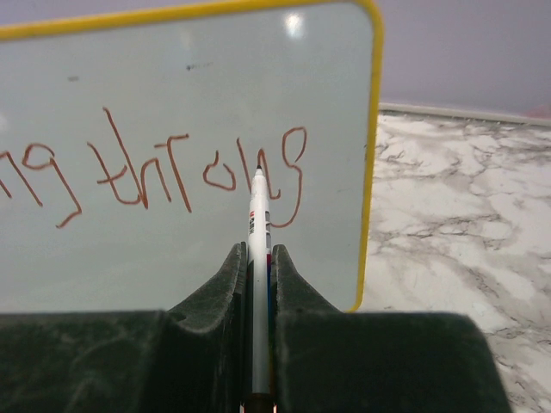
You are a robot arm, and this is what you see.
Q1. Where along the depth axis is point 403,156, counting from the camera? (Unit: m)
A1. about 0.50 m

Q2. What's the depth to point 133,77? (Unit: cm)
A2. about 18 cm

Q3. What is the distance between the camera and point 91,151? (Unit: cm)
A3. about 21 cm

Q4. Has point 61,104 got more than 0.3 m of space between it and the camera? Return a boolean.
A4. false

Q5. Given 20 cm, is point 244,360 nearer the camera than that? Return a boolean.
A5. true

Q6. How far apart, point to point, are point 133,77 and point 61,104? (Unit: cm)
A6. about 4 cm

